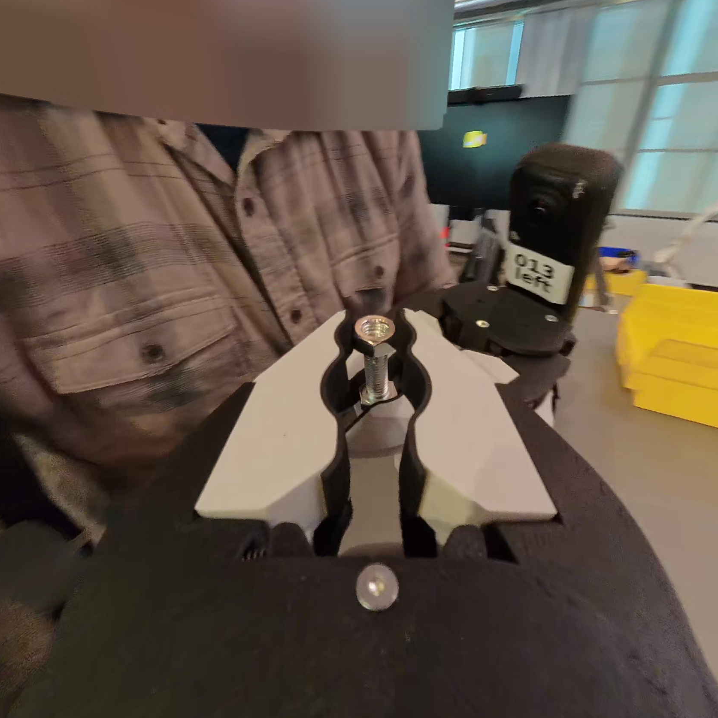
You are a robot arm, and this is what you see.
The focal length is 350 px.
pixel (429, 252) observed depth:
44.1 centimeters.
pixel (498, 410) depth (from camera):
8.5 centimeters.
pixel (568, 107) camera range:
284.2 centimeters.
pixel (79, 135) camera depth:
20.1 centimeters.
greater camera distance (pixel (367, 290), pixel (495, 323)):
Pixel (367, 290).
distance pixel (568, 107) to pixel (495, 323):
384.1 centimeters.
